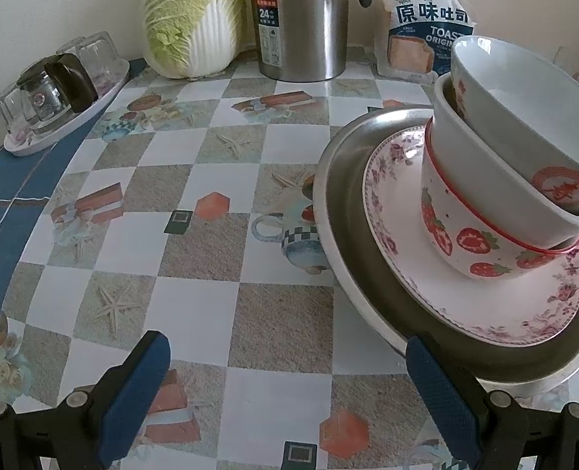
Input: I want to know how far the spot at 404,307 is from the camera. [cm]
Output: approximately 13.9 centimetres
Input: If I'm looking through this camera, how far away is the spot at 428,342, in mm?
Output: approximately 95 millimetres
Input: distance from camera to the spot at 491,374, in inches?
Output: approximately 4.6 inches
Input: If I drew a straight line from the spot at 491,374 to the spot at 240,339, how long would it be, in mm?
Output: approximately 150 millimetres
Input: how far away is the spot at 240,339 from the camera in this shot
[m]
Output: approximately 0.192 metres
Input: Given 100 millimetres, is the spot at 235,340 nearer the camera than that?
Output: no
